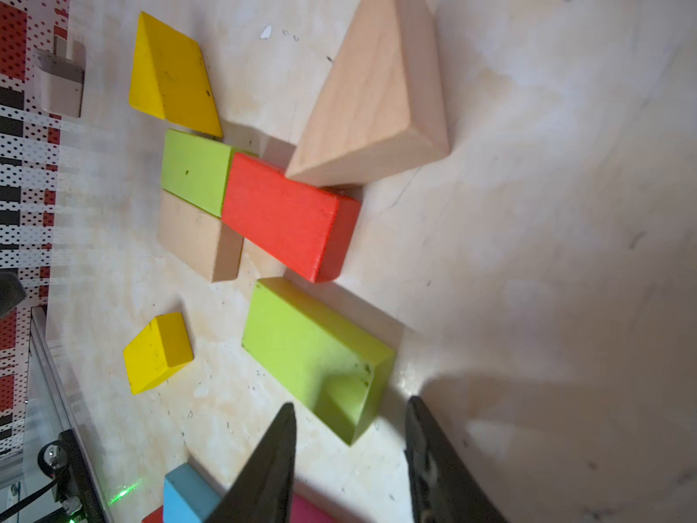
[INFO] distance from camera to the spot at pixel 112,253: 9.7 in.
[INFO] distance from camera to the spot at pixel 144,276: 8.3 in.
[INFO] distance from camera to the spot at pixel 678,196: 2.5 in.
